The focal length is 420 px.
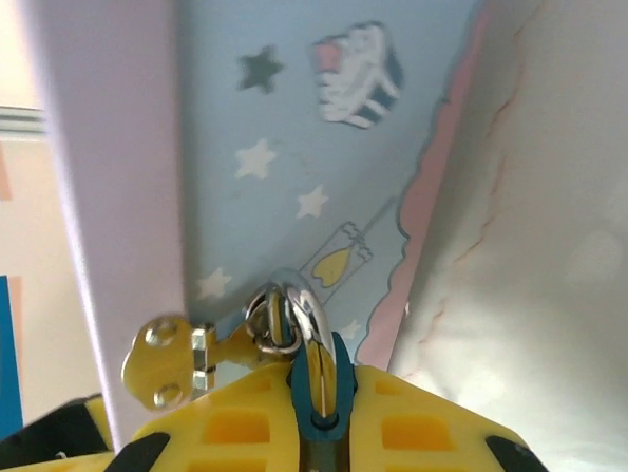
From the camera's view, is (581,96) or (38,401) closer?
(581,96)

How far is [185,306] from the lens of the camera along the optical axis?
79 millimetres

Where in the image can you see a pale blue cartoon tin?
(302, 145)

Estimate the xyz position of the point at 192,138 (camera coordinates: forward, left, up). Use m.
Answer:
(0.062, 0.018, 0.015)

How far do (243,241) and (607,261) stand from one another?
0.239 feet

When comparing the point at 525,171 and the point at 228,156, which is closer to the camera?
the point at 228,156

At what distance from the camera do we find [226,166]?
2.67 inches

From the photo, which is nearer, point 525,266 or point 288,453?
point 288,453

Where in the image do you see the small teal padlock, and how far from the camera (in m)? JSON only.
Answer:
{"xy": [323, 393], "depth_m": 0.071}

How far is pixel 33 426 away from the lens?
22.6 cm

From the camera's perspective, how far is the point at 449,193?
4.46 inches

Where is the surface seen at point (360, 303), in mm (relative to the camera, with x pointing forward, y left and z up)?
(110, -12, -18)

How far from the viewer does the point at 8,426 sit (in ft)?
1.91

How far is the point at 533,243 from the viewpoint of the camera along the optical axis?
0.10 metres

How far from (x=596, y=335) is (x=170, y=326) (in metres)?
0.09

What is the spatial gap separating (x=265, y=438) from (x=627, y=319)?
0.241ft

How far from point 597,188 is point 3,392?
2.439 feet

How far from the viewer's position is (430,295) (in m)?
0.12

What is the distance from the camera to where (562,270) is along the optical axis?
3.54 inches
